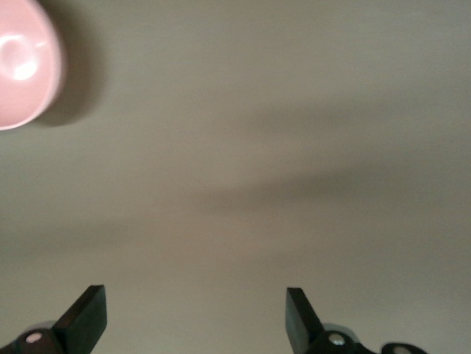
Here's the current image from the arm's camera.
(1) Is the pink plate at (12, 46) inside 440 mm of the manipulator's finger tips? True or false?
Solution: true
